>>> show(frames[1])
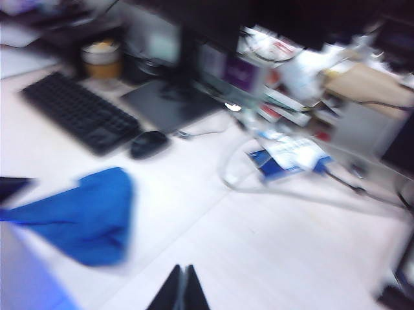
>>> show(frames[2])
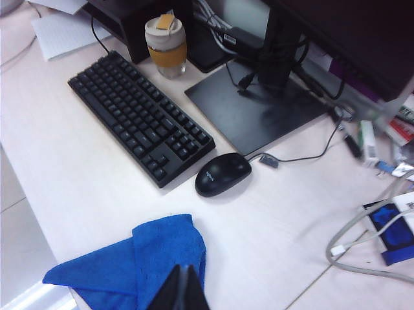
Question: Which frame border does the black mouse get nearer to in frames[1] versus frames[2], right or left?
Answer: left

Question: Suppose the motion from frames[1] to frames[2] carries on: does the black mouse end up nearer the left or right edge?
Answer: right

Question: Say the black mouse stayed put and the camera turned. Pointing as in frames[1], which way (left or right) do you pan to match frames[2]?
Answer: left

